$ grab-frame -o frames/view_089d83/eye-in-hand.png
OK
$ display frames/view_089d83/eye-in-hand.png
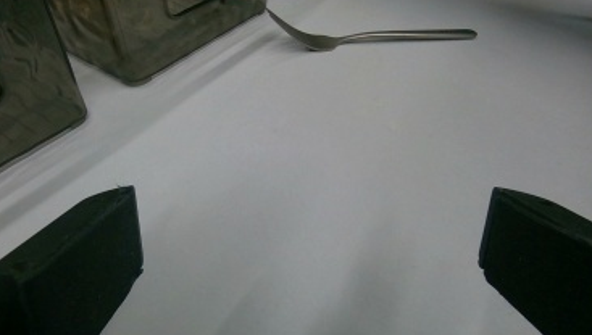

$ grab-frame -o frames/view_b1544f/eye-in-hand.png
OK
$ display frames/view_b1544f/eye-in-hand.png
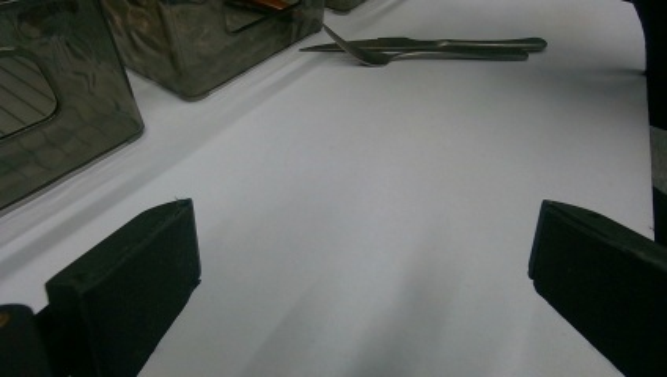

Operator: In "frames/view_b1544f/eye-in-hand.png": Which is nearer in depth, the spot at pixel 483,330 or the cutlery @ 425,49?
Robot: the spot at pixel 483,330
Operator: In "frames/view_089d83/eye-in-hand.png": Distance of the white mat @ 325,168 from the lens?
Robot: around 18.9 centimeters
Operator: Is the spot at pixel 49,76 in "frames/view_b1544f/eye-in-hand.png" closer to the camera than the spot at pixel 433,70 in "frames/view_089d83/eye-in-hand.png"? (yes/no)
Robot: yes
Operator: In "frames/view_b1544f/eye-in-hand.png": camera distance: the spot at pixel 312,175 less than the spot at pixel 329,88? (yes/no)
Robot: yes
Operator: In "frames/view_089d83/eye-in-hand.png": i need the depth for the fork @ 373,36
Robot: around 29.0 centimeters
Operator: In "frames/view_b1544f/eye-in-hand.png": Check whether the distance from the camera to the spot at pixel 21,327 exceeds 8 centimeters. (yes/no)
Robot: no
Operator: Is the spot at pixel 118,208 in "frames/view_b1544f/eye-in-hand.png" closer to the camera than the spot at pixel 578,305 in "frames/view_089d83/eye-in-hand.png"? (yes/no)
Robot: no
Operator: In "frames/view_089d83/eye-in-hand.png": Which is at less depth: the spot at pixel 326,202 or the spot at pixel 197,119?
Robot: the spot at pixel 326,202
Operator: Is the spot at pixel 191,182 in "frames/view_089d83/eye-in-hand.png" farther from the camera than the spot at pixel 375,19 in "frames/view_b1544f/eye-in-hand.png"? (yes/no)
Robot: no
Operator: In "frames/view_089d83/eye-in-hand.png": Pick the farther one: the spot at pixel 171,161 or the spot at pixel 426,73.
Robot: the spot at pixel 426,73
